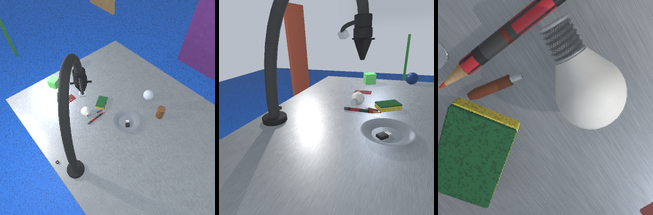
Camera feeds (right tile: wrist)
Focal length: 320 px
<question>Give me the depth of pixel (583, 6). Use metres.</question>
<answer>Roughly 0.262 metres.</answer>
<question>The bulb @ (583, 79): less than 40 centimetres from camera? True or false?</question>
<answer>true</answer>
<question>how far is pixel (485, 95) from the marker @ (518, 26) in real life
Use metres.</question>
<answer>Roughly 0.065 metres.</answer>
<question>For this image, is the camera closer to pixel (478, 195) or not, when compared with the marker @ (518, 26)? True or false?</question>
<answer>false</answer>
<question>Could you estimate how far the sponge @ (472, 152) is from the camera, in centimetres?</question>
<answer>Depth: 28.7 centimetres.</answer>
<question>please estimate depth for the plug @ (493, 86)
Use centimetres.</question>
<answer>28.1 centimetres.</answer>
